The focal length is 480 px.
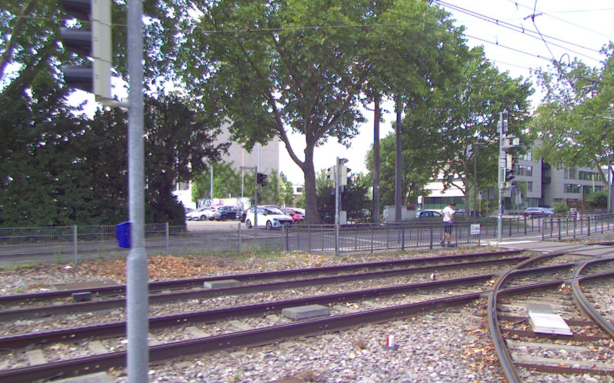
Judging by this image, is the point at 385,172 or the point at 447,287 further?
the point at 385,172

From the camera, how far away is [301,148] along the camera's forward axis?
95.3 feet

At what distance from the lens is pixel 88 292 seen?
29.6 ft

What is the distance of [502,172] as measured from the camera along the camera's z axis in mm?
20787

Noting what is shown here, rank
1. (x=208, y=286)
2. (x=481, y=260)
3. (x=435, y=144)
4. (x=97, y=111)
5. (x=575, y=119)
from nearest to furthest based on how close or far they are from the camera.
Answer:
(x=208, y=286)
(x=481, y=260)
(x=97, y=111)
(x=435, y=144)
(x=575, y=119)

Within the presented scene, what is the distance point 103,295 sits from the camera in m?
9.05

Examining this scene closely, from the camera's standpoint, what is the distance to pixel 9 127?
1890 centimetres

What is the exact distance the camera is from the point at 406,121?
1374 inches

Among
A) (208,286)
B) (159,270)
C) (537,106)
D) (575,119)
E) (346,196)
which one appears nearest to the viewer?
(208,286)

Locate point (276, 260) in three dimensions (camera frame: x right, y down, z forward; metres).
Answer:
(-0.85, 1.89, 13.52)

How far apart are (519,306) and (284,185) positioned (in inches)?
2514

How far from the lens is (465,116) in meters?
40.8

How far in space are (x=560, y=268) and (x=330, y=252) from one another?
20.1 ft

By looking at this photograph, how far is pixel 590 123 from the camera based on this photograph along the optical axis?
157ft

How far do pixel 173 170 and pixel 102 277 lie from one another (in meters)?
15.7

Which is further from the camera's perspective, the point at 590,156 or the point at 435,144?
the point at 590,156

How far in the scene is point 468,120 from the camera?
34.3m

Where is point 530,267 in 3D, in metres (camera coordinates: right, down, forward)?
(5.68, 1.86, 12.07)

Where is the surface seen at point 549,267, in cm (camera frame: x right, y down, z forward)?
(623, 188, 1220)

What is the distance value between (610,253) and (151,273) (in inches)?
524

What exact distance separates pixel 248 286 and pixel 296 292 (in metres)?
1.66

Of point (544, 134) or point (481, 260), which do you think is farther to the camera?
point (544, 134)

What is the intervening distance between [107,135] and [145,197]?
3242 millimetres
